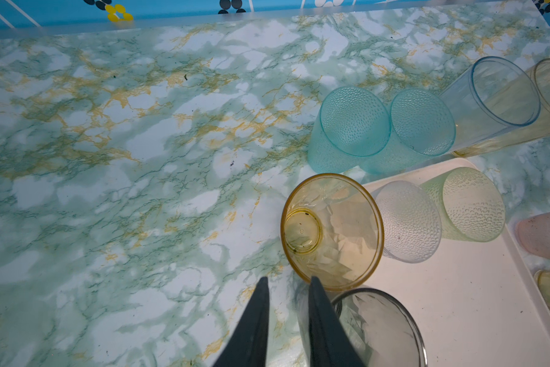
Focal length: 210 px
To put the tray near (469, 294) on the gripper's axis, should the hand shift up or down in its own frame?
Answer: down
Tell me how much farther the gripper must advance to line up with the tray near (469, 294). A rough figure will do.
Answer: 12 centimeters
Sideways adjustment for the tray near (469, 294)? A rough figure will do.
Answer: 26 centimeters right
